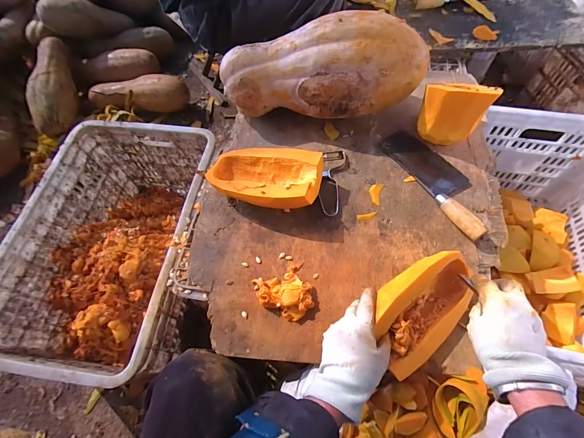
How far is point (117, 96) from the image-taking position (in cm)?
101.4

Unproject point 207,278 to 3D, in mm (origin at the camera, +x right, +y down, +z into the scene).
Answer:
(-142, 100, 502)

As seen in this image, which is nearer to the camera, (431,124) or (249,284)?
(249,284)

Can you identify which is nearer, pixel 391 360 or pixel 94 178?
pixel 391 360

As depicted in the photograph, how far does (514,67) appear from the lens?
1073 millimetres

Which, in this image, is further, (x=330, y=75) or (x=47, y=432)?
(x=47, y=432)

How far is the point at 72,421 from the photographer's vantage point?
669mm

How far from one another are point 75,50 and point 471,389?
1421mm

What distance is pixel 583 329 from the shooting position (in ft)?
2.198

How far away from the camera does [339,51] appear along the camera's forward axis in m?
0.521

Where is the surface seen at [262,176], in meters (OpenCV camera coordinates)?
(-0.056, -0.081, 0.565)

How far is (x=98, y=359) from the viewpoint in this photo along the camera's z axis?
0.630 meters

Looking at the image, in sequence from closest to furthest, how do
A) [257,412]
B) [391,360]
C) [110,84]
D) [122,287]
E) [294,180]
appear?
[257,412]
[391,360]
[294,180]
[122,287]
[110,84]

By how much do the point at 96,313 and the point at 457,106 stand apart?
31.01 inches

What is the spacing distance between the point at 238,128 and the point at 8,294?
0.555 metres

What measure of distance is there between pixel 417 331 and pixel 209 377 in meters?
0.283

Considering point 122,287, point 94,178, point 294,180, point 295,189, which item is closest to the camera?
point 295,189

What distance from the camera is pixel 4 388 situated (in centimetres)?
70.6

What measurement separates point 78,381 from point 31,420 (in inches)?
16.36

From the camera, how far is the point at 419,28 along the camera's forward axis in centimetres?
76.2

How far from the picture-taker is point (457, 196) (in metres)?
0.550

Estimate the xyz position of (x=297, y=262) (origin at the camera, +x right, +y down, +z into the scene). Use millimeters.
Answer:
(10, 75, 511)

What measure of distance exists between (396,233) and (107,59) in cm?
110.4
